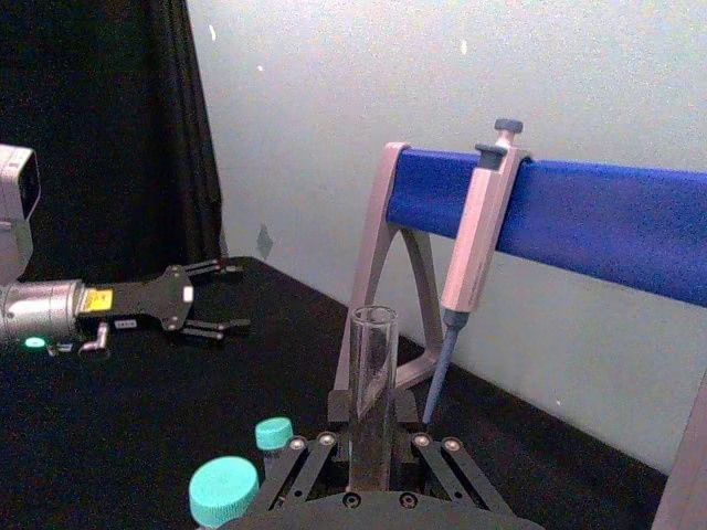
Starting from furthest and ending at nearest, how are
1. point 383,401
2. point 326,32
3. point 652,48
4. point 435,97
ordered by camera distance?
point 326,32
point 435,97
point 652,48
point 383,401

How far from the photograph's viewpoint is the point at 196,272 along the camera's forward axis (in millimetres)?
451

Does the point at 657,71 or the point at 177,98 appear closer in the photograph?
the point at 657,71

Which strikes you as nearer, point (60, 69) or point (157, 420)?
point (157, 420)

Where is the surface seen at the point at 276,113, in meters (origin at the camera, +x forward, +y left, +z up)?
(0.745, 0.127, 0.262)

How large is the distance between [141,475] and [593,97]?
0.503m

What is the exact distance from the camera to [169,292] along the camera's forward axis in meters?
0.419

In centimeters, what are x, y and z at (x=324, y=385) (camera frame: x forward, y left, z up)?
(50.3, 3.1, -13.9)

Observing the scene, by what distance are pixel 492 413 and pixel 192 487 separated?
328 mm

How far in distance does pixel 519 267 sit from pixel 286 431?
0.993 ft

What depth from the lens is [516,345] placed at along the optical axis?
47.1cm

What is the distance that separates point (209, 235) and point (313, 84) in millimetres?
526

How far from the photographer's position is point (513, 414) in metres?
0.447

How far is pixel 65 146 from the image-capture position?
860 millimetres

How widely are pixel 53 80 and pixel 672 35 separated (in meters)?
0.965

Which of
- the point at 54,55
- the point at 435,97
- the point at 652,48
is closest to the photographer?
the point at 652,48

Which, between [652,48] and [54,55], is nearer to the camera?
[652,48]

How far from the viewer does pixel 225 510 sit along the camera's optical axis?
20.6 centimetres

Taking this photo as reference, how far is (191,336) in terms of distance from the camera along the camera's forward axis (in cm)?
39.5

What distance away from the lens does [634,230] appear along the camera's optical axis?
24.7cm

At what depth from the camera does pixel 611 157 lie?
355 millimetres

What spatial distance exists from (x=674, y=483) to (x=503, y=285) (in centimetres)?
25.7

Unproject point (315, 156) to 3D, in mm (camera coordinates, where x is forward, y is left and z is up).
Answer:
(687, 56, 172)
